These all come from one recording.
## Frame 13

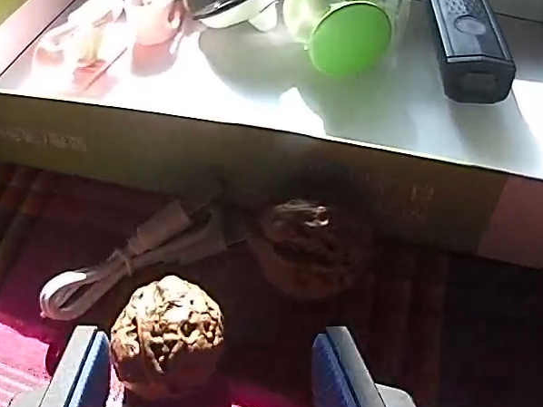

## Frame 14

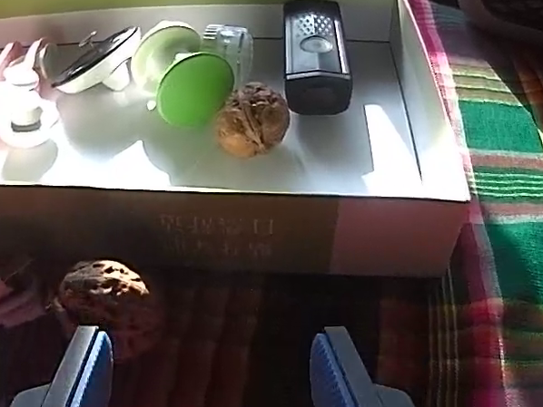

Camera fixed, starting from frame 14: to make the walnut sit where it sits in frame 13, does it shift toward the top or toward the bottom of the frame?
Toward the bottom.
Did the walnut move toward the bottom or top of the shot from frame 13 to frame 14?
Top.
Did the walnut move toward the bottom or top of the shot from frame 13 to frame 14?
Top.
